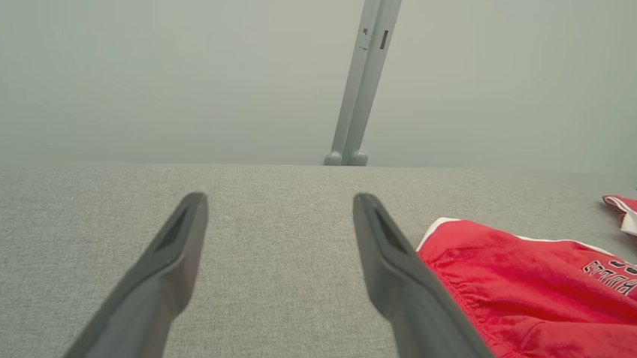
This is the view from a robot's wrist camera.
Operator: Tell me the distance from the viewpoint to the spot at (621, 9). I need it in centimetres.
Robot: That's 84.9 cm.
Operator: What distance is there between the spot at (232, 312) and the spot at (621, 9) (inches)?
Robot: Around 40.6 in, point to point.
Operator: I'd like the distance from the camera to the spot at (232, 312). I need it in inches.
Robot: Roughly 10.3 in.
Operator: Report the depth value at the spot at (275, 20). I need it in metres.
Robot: Approximately 0.653 m.
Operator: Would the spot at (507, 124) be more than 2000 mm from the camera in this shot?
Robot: no
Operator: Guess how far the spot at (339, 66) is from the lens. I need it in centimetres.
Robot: That's 73.5 cm.
